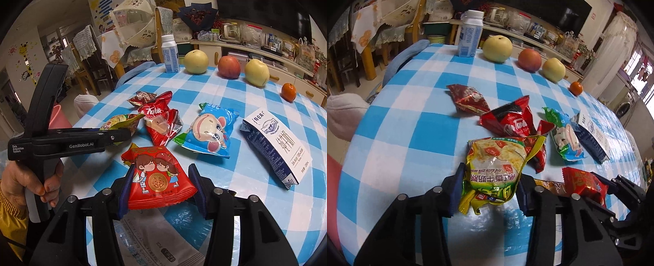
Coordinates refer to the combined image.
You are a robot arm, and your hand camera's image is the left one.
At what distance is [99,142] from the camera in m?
0.12

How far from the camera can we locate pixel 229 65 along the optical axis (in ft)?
0.91

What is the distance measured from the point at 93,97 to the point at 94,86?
143.9 centimetres

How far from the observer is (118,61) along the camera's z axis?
1144 mm

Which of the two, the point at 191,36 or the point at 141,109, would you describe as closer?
the point at 141,109

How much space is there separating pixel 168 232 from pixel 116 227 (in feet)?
0.20

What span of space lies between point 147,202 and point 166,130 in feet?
0.39

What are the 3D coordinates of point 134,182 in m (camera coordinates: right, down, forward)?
(-0.024, 0.037, 0.094)

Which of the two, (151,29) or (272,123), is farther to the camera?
(151,29)

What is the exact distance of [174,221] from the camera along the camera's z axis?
4.49 inches

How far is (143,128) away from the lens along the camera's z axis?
8.73 inches

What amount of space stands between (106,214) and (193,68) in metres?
0.39

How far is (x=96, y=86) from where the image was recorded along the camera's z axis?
147.9 centimetres

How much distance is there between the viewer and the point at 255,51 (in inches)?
29.82

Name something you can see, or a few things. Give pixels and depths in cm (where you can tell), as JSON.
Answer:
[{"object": "red apple", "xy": [228, 66], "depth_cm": 27.9}, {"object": "yellow apple", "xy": [256, 72], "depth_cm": 23.6}, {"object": "pink bin", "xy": [57, 118], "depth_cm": 25.4}, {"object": "flattened milk carton", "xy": [275, 147]}, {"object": "dark red wrapper", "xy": [142, 97], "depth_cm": 25.1}, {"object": "grey packet", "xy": [155, 241], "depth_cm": 9.9}]

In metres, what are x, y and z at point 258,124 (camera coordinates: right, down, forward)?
(0.137, -0.017, 0.147)

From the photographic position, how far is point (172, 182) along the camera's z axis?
0.09m

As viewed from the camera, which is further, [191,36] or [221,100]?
[191,36]
